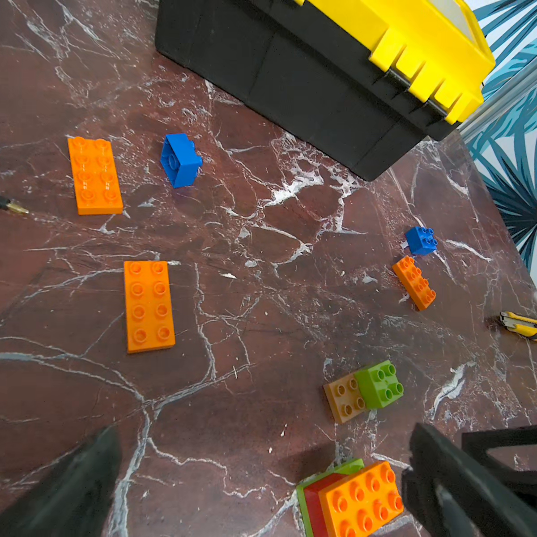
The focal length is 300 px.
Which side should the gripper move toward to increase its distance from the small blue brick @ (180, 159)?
right
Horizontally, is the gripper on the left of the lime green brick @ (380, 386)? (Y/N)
Y
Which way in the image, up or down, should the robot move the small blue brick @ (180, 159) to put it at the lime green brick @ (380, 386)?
down
